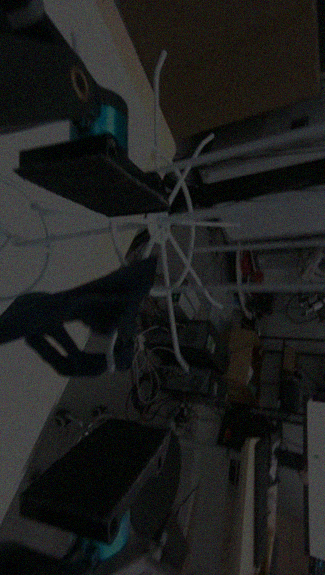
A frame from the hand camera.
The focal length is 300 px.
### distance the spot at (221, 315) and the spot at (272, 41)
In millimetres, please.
1858

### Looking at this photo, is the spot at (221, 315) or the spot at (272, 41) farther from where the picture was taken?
spot at (221, 315)

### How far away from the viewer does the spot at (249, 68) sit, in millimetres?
1521

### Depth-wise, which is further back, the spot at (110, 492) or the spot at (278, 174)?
spot at (278, 174)

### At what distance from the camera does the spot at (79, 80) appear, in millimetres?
62

